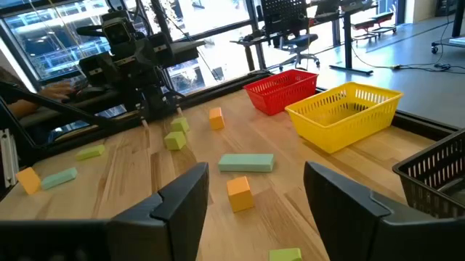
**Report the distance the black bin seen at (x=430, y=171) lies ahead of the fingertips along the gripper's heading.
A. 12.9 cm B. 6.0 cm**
A. 12.9 cm

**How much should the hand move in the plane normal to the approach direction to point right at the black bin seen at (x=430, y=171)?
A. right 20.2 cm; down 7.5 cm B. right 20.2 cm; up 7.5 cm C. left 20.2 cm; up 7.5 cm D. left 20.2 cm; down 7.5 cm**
A. right 20.2 cm; down 7.5 cm

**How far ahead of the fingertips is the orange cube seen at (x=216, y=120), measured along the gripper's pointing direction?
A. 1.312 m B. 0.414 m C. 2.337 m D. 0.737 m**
B. 0.414 m

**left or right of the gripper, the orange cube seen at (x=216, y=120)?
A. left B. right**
A. left

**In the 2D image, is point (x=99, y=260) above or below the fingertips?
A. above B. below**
B. below

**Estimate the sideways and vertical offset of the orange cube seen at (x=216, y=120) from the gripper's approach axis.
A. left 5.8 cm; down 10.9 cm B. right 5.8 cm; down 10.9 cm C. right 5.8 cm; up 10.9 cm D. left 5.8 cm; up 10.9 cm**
A. left 5.8 cm; down 10.9 cm

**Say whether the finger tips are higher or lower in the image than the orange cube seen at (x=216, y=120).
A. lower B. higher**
A. lower

